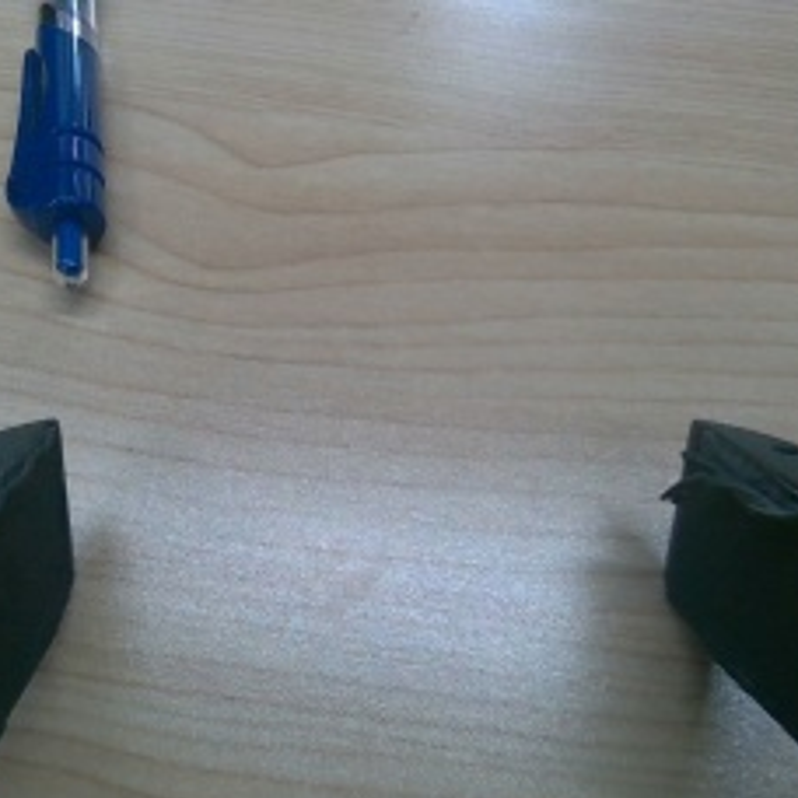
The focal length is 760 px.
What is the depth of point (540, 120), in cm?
14.5
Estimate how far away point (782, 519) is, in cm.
7.0
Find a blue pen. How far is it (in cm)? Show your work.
Location: (54, 183)
Edge pixels: (15, 143), (99, 143)
Size in the image = 99 - 15 = 84 px
Actual size ≈ 1.5 cm
Distance from the camera = focal length × actual size / size in the image = 760 × 1.5 / 84 = 13.6 cm
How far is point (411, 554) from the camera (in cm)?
10.7
